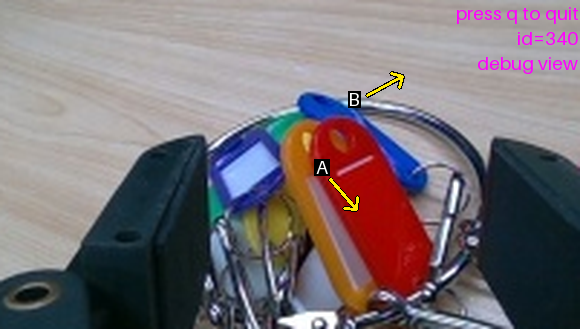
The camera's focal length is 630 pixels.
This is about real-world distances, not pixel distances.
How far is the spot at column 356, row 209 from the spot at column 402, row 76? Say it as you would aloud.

Eight centimetres.

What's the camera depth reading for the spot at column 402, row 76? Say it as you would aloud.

Twenty centimetres.

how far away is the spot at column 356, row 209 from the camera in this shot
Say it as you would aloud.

Fourteen centimetres.

